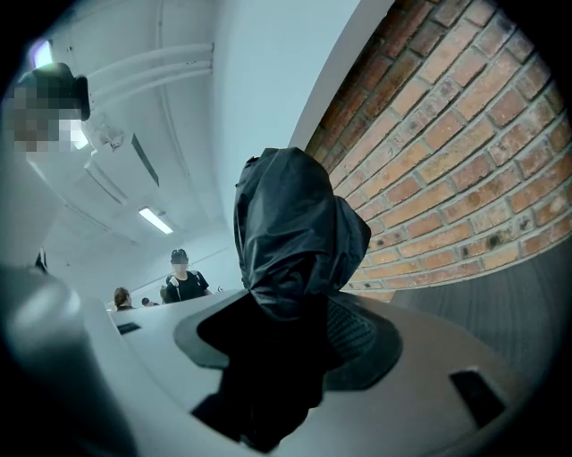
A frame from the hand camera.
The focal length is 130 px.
Of the two, point [192, 167] and point [374, 232], which one is farther back?
point [192, 167]
depth check: point [336, 137] vs point [197, 164], which is farther
point [197, 164]
Say the depth of point [206, 247]. [m]
3.49 meters
How far is point [163, 261] from where the picture was taken (m)?
2.97 meters
Point [189, 248] is less than 1.6 meters from camera, true? Answer yes or no.
no
